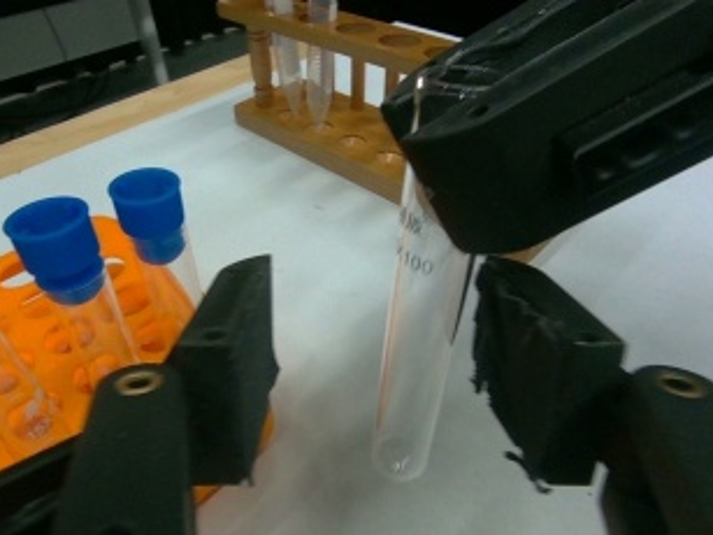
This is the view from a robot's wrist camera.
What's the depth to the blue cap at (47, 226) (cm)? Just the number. 10.3
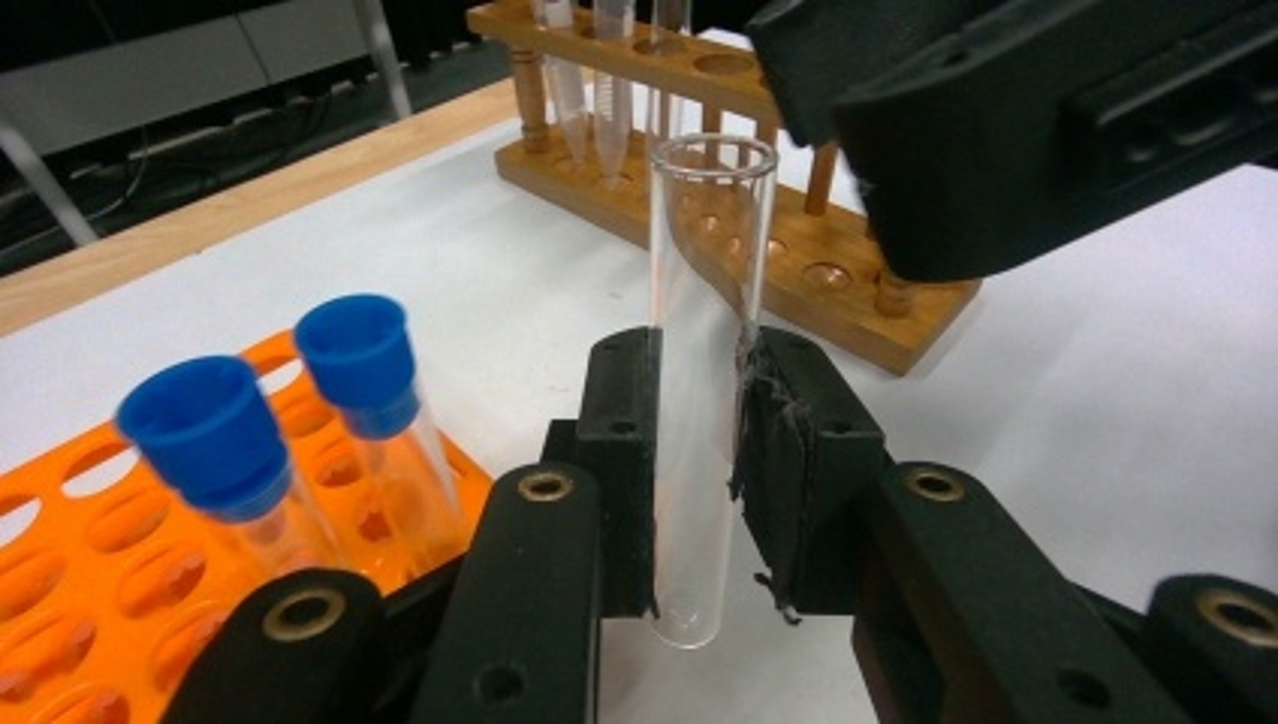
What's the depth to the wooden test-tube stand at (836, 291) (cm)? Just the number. 25.8
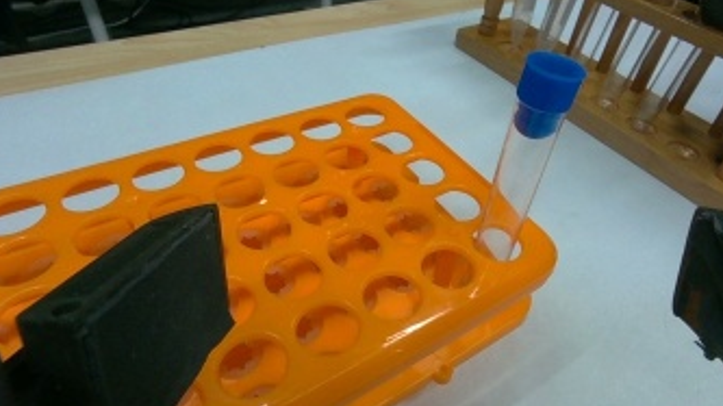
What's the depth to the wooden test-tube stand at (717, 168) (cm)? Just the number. 27.7
